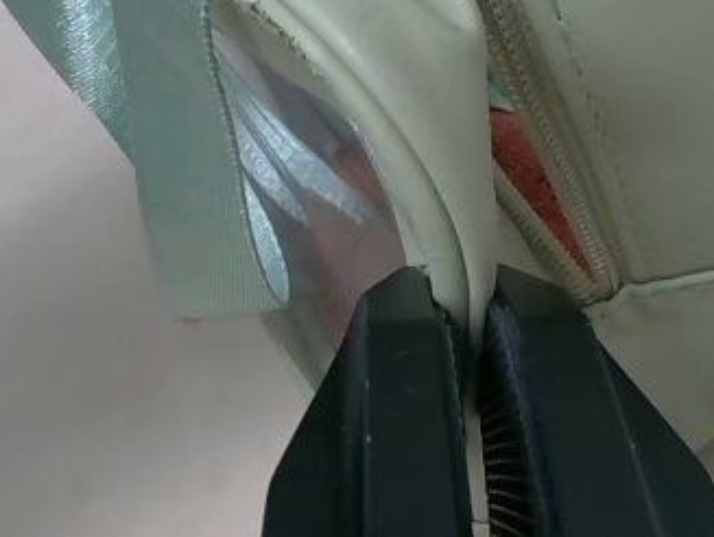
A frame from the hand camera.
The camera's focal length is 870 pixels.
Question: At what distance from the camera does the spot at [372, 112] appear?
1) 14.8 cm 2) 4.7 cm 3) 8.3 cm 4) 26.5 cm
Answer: 3

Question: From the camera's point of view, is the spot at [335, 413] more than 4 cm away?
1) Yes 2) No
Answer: 1

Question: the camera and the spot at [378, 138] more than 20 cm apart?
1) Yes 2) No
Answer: 2

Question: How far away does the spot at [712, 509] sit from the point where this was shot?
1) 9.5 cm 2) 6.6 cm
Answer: 2

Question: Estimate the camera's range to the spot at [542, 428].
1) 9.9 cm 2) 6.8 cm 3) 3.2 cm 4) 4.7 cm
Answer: 2

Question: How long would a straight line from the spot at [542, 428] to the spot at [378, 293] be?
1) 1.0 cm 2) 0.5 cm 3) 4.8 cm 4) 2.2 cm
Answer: 4

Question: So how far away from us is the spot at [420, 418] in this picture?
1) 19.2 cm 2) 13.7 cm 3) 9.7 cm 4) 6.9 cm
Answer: 4

